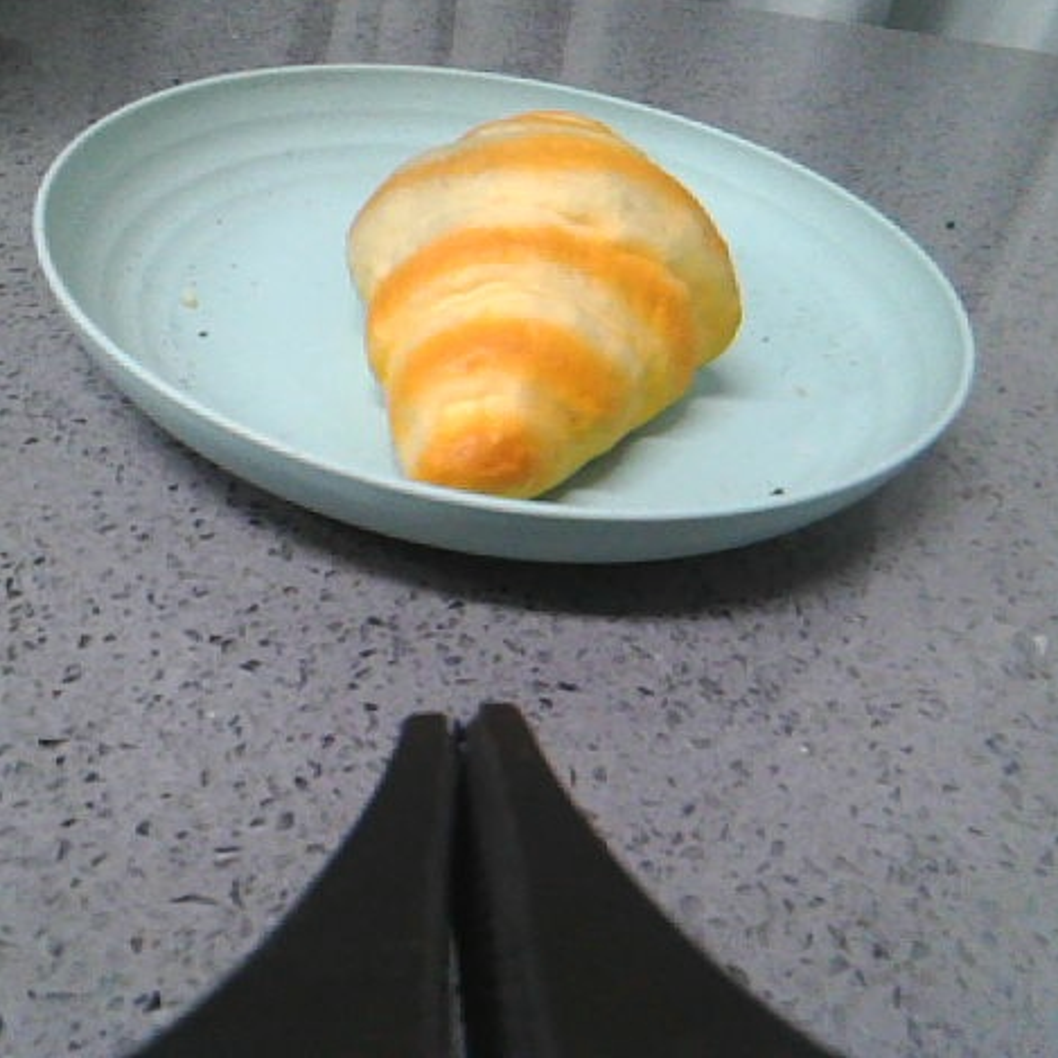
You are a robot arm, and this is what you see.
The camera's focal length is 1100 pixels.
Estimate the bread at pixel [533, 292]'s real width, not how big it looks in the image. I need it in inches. 3.0in
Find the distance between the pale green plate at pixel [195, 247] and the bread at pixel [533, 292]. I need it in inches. 3.9in
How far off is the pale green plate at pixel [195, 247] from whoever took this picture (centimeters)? 26.6cm
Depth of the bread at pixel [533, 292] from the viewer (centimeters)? 20.8cm
